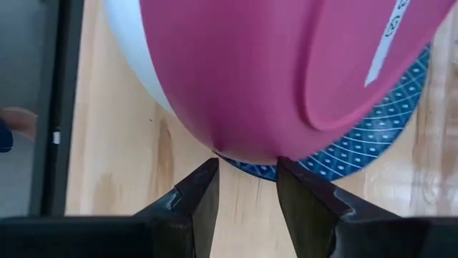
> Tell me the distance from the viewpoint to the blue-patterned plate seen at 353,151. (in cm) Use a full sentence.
From where the picture was taken, the blue-patterned plate seen at 353,151 is about 16.4cm away.
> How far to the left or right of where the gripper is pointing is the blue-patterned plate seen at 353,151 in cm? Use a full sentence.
I need to move sideways to line up with the blue-patterned plate seen at 353,151, and the move is 7.8cm right.
